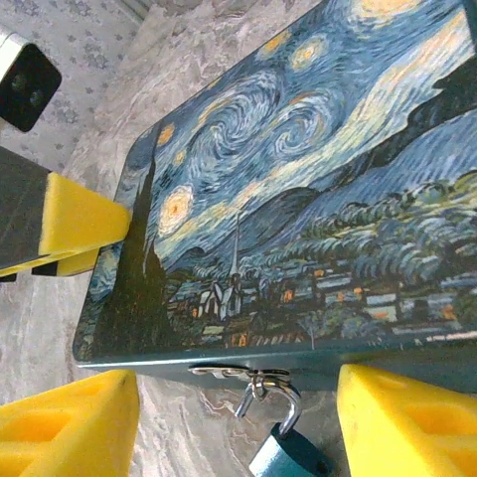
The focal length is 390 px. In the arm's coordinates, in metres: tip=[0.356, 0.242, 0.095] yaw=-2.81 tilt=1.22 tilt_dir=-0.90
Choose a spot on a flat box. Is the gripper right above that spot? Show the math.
Flat box: at (331, 190)
Where the gripper would land: (248, 389)
Offset right in the image ≈ 0.034 m
Offset up in the image ≈ 0.043 m
Image right, in the arm's axes = (cos(yaw), sin(yaw)) = (cos(-2.81), sin(-2.81)) = (-0.946, -0.326)
Image up, in the arm's axes = (-sin(yaw), cos(yaw)) = (0.326, -0.946)
Move = offset right · image right + offset up · image up = 0.034 · (-0.946, -0.326) + 0.043 · (0.326, -0.946) = (-0.018, -0.052) m
New position = tip + move = (0.356, 0.242) + (-0.018, -0.052) = (0.338, 0.190) m
Distance to move = √((-0.018)² + (-0.052)²) = 0.055 m
Lined up (within 0.02 m)? 0.055 ≥ 0.02, so no
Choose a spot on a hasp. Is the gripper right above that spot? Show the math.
Hasp: at (238, 375)
Where the gripper would land: (248, 389)
Offset right in the image ≈ -0.015 m
Offset up in the image ≈ 0.011 m
Image right, in the arm's axes = (cos(yaw), sin(yaw)) = (cos(-2.81), sin(-2.81)) = (-0.946, -0.326)
Image up, in the arm's axes = (-sin(yaw), cos(yaw)) = (0.326, -0.946)
Move = offset right · image right + offset up · image up = -0.015 · (-0.946, -0.326) + 0.011 · (0.326, -0.946) = (0.018, -0.006) m
New position = tip + move = (0.356, 0.242) + (0.018, -0.006) = (0.374, 0.236) m
Distance to move = √(0.018² + (-0.006)²) = 0.019 m
Lined up (within 0.02 m)? 0.019 < 0.02, so yes
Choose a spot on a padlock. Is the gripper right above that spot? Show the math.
Padlock: at (290, 460)
Where the gripper would land: (248, 389)
Offset right in the image ≈ -0.024 m (measured in the arm's xy plane; from this camera angle, the point appears right of the landing spot)
Offset up in the image ≈ -0.009 m
Image right, in the arm's axes = (cos(yaw), sin(yaw)) = (cos(-2.81), sin(-2.81)) = (-0.946, -0.326)
Image up, in the arm's axes = (-sin(yaw), cos(yaw)) = (0.326, -0.946)
Move = offset right · image right + offset up · image up = -0.024 · (-0.946, -0.326) + (-0.009) · (0.326, -0.946) = (0.020, 0.016) m
New position = tip + move = (0.356, 0.242) + (0.020, 0.016) = (0.376, 0.258) m
Distance to move = √(0.020² + 0.016²) = 0.026 m
Lined up (within 0.02 m)? 0.026 ≥ 0.02, so no
